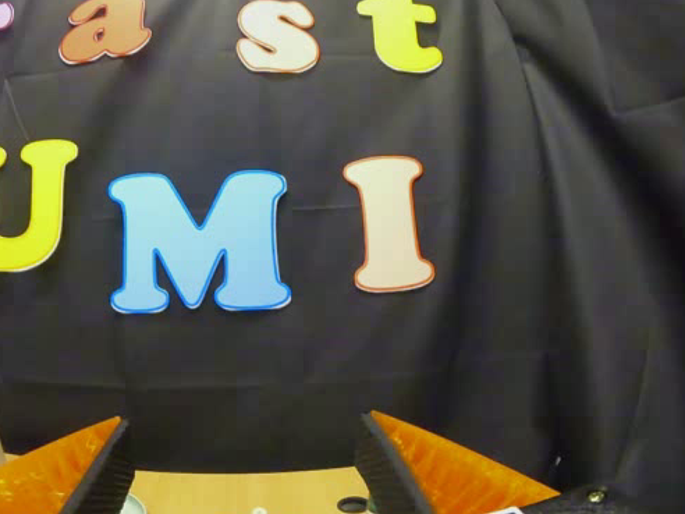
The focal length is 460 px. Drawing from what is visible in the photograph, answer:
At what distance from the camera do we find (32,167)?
761mm

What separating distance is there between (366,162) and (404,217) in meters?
0.152

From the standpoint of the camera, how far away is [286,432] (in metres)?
0.846

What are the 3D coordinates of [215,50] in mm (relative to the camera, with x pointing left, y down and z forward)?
(266, -528, 876)

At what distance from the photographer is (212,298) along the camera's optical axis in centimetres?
83.8

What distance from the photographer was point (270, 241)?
867 mm

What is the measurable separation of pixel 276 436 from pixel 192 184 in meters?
0.610

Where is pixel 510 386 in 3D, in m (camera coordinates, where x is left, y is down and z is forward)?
(-0.351, 0.293, 0.830)

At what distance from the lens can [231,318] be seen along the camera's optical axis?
2.765 feet

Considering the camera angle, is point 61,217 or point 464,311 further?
point 464,311

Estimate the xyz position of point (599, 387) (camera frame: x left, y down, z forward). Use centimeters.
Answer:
(-47.1, 26.0, 67.0)

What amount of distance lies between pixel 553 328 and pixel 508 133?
0.480 meters

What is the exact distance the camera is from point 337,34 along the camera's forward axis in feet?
3.120

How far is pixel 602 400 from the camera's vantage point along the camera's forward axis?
0.658 metres

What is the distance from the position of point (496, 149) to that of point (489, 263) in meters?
0.284

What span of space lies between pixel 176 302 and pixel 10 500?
793 mm

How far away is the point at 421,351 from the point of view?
35.57 inches

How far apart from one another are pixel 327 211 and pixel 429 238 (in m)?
0.224

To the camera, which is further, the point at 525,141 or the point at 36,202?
the point at 525,141

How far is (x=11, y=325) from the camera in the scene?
74.8 centimetres

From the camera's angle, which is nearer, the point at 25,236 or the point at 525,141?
the point at 25,236
